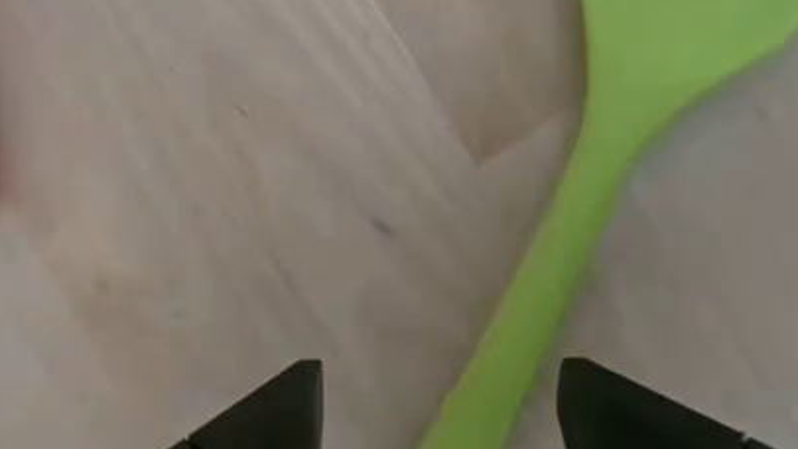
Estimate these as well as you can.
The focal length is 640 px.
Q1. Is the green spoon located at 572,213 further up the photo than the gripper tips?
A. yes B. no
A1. A. yes

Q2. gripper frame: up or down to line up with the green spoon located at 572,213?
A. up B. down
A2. A. up

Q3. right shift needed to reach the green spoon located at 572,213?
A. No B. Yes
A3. B. Yes

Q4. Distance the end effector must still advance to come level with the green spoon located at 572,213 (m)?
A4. 0.016 m

